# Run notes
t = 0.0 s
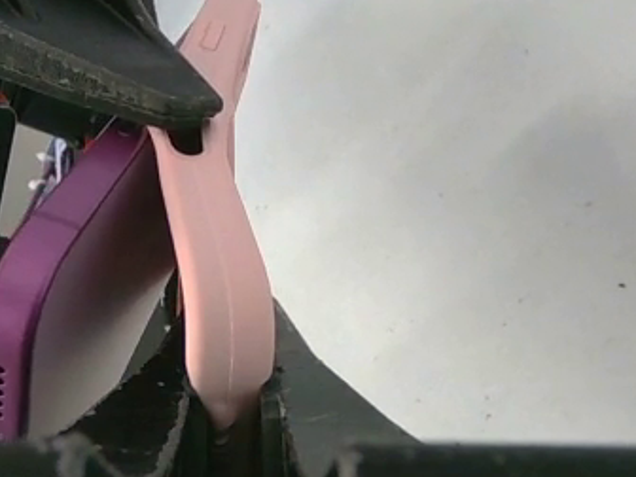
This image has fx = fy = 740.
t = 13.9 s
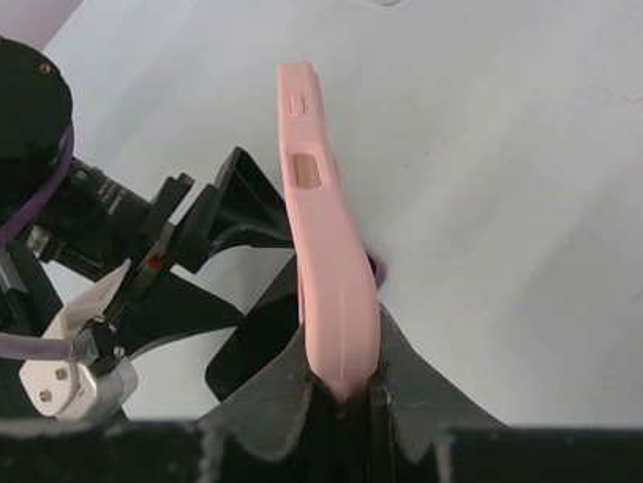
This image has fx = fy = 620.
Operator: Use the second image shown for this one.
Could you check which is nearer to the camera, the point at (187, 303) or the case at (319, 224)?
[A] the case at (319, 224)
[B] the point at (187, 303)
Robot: [A]
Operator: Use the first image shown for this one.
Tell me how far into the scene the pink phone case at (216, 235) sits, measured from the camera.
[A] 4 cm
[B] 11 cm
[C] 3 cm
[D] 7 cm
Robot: [B]
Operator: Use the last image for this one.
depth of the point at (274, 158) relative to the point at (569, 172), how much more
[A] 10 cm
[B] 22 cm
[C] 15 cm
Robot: [C]
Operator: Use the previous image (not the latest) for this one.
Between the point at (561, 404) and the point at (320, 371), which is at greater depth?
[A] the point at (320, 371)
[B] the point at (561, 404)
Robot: [B]
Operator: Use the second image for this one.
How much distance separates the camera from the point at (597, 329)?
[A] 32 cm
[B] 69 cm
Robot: [A]
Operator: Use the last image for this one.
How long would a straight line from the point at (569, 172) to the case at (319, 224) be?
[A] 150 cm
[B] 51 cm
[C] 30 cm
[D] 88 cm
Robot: [C]
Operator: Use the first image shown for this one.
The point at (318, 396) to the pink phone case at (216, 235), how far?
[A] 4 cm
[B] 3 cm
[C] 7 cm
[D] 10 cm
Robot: [B]
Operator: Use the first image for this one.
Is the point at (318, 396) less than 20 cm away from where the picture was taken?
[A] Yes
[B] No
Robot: [A]
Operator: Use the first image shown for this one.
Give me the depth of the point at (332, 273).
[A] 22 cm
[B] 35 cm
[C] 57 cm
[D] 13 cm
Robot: [B]
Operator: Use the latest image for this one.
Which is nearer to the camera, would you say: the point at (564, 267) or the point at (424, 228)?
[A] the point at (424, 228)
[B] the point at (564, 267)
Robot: [B]
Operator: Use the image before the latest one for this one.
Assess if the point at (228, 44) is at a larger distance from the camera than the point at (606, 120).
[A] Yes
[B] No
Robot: [B]
